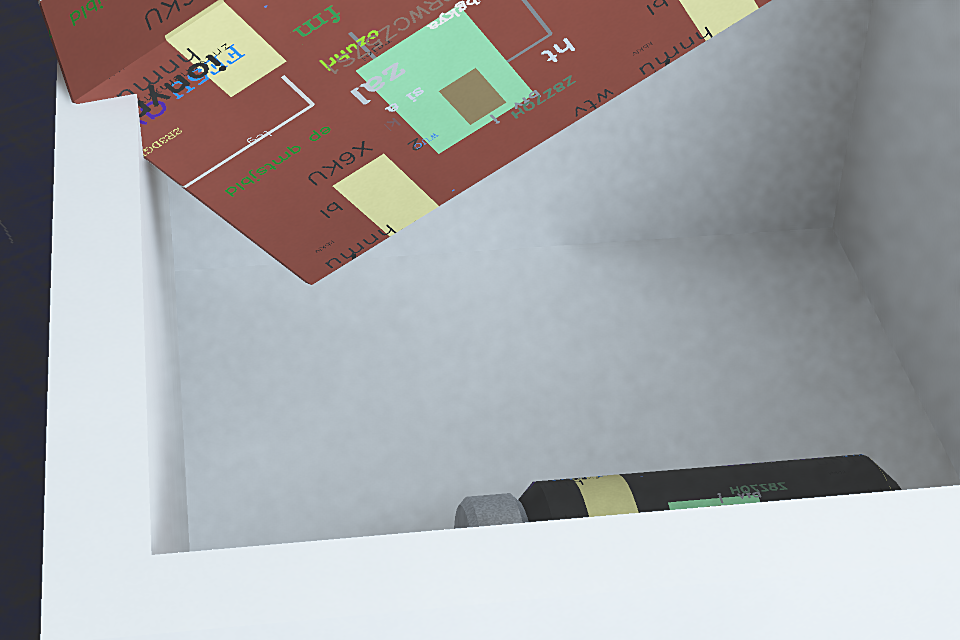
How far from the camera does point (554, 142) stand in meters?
0.651

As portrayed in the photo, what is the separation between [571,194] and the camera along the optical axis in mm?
665

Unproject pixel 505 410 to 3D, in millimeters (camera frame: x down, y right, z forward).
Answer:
(28, 8, 608)

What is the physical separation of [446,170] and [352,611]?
0.161m

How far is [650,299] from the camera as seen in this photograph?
655mm

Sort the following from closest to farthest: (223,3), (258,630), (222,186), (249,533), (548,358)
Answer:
(258,630)
(223,3)
(222,186)
(249,533)
(548,358)

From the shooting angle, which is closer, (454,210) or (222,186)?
(222,186)

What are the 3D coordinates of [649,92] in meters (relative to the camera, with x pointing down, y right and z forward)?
(-0.076, 0.056, 0.644)

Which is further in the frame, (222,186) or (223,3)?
(222,186)

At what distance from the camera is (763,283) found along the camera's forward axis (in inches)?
26.16

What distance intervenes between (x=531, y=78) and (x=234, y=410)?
0.831ft

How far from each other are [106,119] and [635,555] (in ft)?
0.436

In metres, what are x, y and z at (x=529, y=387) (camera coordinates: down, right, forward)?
(0.021, 0.016, 0.617)

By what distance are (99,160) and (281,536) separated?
9.99 inches

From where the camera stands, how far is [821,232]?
0.689 metres

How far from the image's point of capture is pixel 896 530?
0.261 meters

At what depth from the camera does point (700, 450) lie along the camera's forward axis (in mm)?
597

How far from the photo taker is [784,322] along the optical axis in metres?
0.648

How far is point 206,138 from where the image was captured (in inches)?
14.08

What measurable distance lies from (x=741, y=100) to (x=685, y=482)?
19.7cm

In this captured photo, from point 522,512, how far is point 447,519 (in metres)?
0.083

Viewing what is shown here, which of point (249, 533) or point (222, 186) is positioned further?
point (249, 533)

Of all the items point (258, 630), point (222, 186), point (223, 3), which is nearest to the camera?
point (258, 630)
